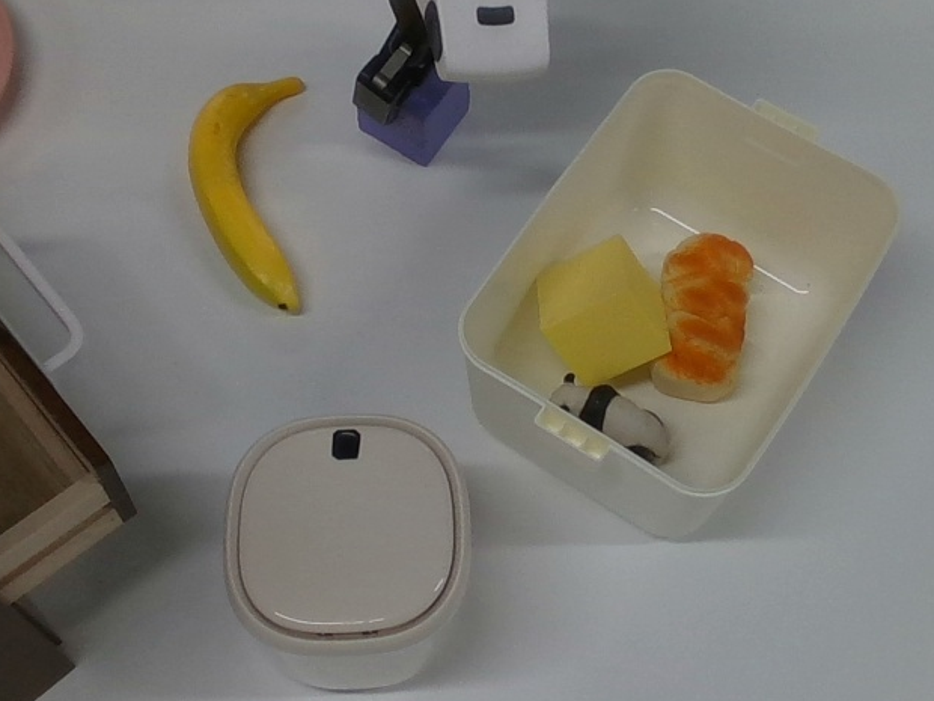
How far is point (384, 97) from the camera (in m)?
0.843
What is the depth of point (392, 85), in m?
0.841
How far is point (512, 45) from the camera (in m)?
0.750
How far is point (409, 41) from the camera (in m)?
0.833
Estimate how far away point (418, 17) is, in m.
0.804
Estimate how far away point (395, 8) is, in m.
0.820
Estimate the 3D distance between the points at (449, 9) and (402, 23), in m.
0.091
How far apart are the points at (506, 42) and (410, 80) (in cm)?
14.6
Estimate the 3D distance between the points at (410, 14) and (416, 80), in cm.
7.5
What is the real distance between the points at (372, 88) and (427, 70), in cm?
4.6
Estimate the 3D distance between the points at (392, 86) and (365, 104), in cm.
5.2
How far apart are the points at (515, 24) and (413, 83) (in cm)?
14.7
